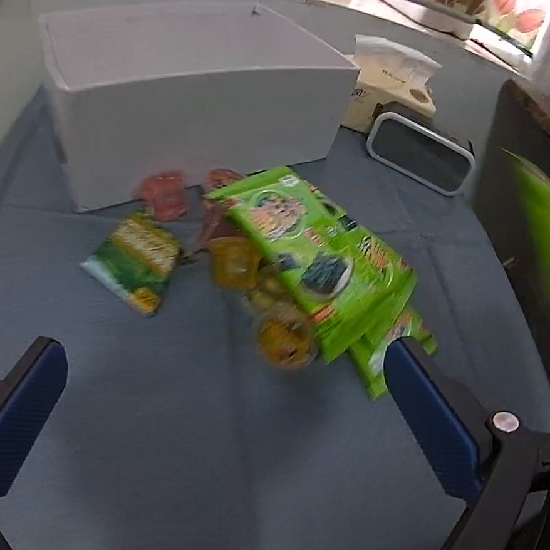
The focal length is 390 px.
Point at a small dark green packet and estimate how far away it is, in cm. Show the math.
Position in the image: (139, 262)
Edges: (114, 293), (169, 231)
Size in pixels = √((169 - 114)² + (293 - 231)²) = 83 px
Real size ≈ 6.3 cm
Distance = focal length · real size / size in pixels = 390 · 6.3 / 83 = 29.6 cm
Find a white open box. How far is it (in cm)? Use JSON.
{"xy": [198, 121], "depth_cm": 31.0}
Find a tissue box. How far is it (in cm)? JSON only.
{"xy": [389, 89], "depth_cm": 44.4}
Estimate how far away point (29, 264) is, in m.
0.276
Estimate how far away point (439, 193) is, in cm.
43.7
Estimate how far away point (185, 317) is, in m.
0.273
